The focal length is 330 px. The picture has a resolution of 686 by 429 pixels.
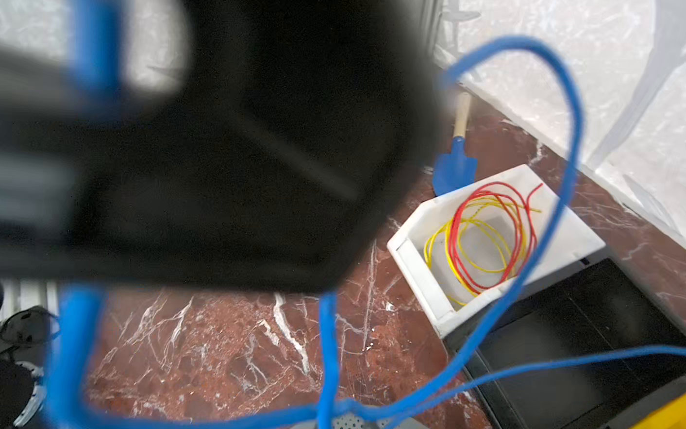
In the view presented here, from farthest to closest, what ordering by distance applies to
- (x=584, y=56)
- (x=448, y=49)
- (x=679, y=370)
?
(x=448, y=49) → (x=584, y=56) → (x=679, y=370)

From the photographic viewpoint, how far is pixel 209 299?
1.291 feet

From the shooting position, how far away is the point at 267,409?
31.7 centimetres

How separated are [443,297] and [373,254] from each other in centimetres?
11.3

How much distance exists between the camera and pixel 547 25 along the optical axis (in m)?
0.512

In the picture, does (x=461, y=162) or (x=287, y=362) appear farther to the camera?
(x=461, y=162)

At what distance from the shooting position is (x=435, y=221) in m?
0.386

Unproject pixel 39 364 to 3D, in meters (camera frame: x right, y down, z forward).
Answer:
(-0.332, 0.154, 0.344)

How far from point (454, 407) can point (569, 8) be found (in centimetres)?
51.6

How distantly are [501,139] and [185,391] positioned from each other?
21.73 inches

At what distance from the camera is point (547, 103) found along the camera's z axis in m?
0.551

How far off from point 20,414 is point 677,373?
60.3 cm

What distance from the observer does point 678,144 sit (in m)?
0.422

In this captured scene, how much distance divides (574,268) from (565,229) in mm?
53

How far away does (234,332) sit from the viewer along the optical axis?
367mm

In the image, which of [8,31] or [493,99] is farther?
[493,99]

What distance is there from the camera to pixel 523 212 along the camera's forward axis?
1.267ft

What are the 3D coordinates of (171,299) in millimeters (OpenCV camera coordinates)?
(-211, 99, 394)

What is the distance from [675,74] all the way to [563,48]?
0.139m

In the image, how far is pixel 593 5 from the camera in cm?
45.4

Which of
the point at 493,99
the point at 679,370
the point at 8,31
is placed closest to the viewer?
the point at 679,370

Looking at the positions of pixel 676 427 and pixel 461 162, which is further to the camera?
pixel 461 162

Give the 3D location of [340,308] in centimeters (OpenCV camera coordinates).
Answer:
(-0.4, 10.6, 38.0)
